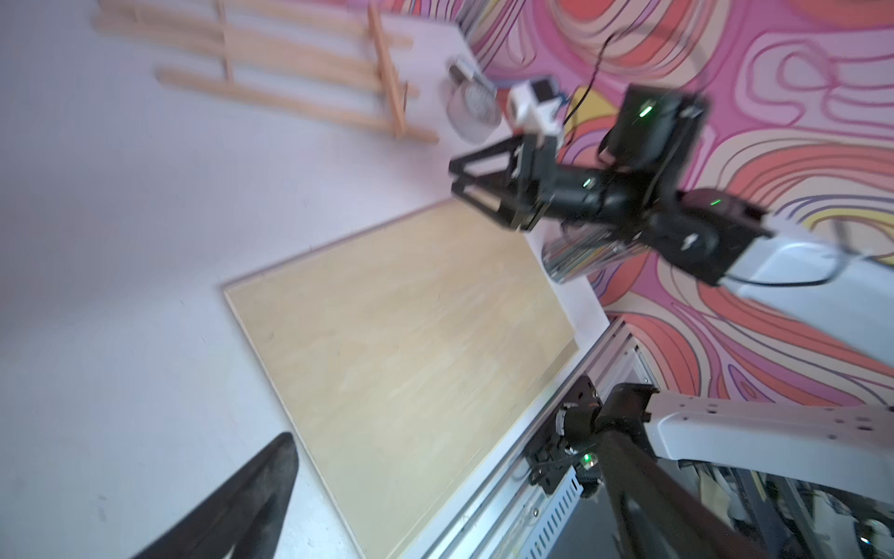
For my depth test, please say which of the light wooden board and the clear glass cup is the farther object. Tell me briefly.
It would be the clear glass cup.
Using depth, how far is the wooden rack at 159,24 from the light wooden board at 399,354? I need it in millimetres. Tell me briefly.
Just about 457 mm.
